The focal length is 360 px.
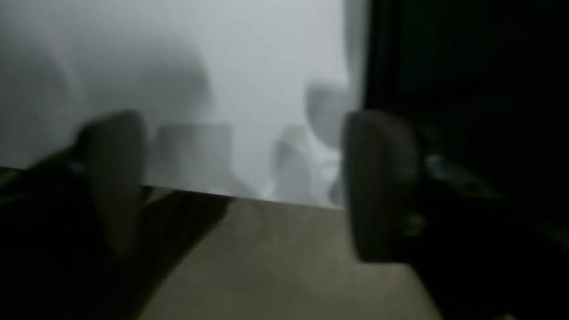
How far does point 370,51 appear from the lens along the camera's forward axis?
0.183m

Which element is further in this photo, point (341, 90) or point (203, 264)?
point (203, 264)

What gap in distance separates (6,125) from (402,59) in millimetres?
266

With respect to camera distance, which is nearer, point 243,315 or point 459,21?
point 459,21

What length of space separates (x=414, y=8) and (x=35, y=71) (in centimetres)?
23.2

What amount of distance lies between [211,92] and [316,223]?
0.892 m

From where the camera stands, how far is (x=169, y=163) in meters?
0.229

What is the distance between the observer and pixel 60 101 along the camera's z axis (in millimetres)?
223

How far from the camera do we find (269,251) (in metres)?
1.114

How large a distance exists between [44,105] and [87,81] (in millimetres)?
41

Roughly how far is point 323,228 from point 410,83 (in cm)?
90.5

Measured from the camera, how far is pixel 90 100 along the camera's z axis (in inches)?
8.62

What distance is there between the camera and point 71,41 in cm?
20.6

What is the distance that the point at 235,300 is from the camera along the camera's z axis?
119.2 cm

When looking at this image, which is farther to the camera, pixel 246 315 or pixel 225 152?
pixel 246 315

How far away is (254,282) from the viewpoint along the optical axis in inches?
45.62

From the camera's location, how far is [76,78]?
0.215m

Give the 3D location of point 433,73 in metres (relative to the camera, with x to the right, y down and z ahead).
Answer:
(0.075, -0.044, 0.184)

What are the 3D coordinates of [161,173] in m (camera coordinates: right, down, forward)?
(-0.083, 0.009, 0.232)

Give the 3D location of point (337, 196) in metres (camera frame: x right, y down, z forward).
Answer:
(0.031, 0.021, 0.214)

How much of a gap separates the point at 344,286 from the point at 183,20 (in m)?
1.042
